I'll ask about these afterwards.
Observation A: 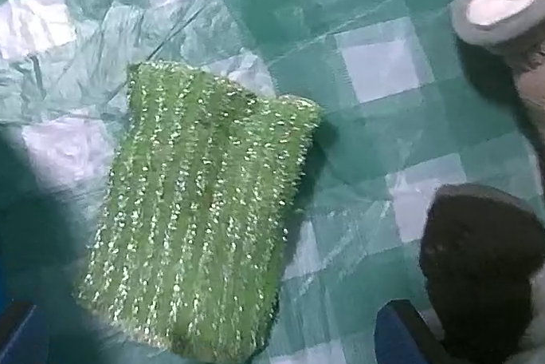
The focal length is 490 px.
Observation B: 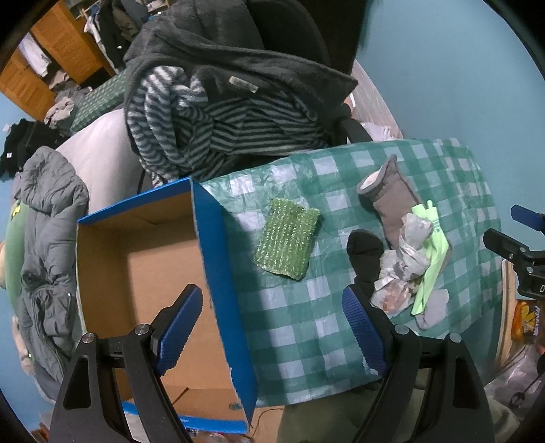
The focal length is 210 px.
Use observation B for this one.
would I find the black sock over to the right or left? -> Right
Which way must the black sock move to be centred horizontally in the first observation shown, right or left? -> Left
